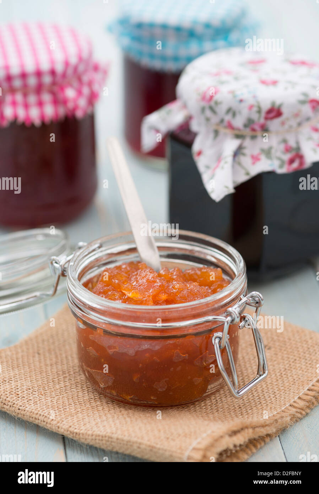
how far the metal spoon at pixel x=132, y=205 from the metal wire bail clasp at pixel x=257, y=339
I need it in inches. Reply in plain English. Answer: The vector from the metal spoon at pixel x=132, y=205 to the metal wire bail clasp at pixel x=257, y=339 has a length of 4.0 in.
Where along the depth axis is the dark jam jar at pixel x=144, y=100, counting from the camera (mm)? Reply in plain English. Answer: In this image, the depth of the dark jam jar at pixel x=144, y=100 is roughly 743 mm.
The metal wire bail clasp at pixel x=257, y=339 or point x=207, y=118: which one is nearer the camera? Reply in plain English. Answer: When the metal wire bail clasp at pixel x=257, y=339 and point x=207, y=118 are compared by distance to the camera, the closer is the metal wire bail clasp at pixel x=257, y=339.
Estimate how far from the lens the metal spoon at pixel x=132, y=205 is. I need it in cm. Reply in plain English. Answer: The metal spoon at pixel x=132, y=205 sits 51.4 cm from the camera.
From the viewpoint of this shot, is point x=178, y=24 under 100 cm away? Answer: yes
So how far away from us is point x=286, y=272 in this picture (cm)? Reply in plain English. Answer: The range from the camera to point x=286, y=272 is 59.8 cm.
